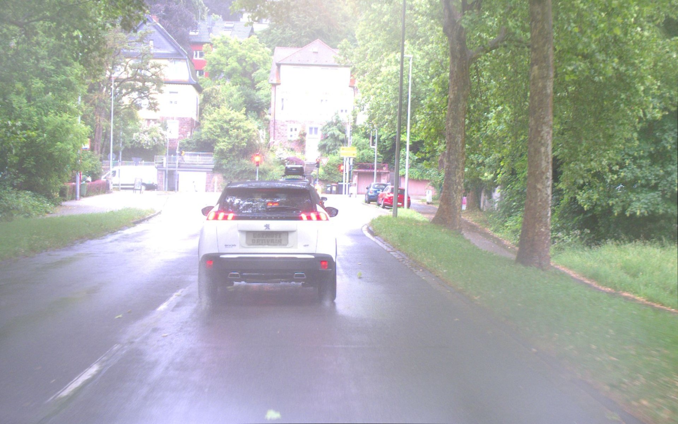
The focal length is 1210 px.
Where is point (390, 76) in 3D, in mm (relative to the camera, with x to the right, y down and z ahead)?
(3454, -8472, 78490)

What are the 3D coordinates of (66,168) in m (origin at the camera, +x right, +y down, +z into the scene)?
(-11.94, -1.71, 53.48)

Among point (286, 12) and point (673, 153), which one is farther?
point (673, 153)

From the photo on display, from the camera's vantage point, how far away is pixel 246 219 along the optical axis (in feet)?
47.7

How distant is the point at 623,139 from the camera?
1500 inches

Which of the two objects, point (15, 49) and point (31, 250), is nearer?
point (31, 250)

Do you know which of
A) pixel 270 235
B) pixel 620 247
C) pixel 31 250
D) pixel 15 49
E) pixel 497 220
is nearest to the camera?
pixel 270 235

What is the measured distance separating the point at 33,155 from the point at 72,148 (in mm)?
2150

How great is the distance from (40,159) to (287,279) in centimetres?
3884

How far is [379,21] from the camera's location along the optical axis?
248 ft

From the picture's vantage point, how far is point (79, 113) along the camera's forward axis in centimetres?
5068

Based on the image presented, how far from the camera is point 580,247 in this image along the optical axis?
46797mm

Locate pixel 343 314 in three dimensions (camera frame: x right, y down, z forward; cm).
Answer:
(8, 128, 1449)

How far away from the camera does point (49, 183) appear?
54.3 meters

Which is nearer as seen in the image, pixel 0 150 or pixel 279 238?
pixel 279 238

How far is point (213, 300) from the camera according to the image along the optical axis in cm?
1436

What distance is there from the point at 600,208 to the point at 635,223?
1.79 m

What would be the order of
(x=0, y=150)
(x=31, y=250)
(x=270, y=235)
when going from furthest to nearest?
(x=0, y=150) > (x=31, y=250) > (x=270, y=235)

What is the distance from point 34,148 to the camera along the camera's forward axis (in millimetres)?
51560

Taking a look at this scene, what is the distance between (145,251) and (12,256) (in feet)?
28.6

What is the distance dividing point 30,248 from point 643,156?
28739 millimetres

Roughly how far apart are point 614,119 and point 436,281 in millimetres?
20867

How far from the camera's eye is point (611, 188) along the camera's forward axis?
46950 millimetres
